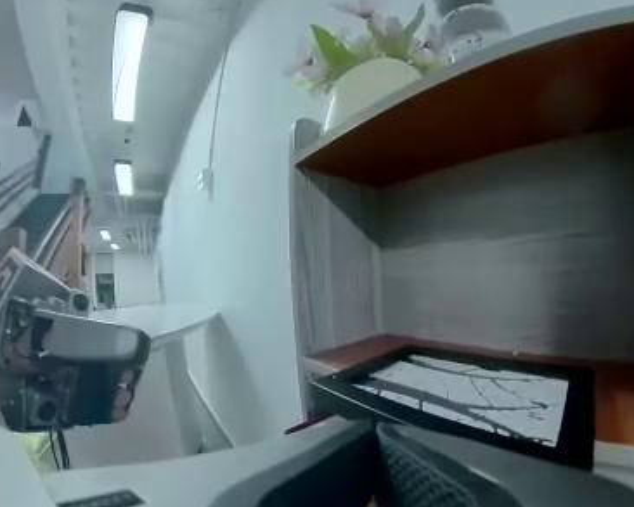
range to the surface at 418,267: 29.3 cm
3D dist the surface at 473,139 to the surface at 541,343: 20.2 cm
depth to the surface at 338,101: 25.4 cm
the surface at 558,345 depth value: 15.9 cm
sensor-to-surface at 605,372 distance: 10.7 cm
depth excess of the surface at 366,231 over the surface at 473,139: 12.8 cm
